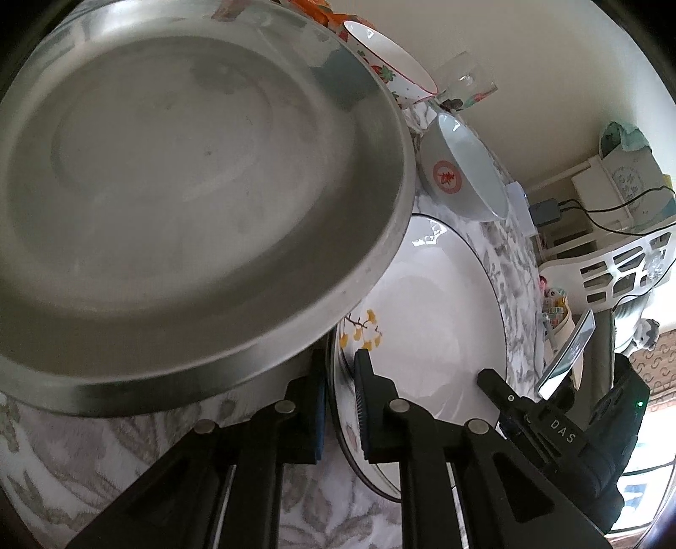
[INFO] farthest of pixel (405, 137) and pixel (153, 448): pixel (405, 137)
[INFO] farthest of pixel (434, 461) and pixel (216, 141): pixel (216, 141)
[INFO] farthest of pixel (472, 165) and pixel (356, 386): pixel (472, 165)
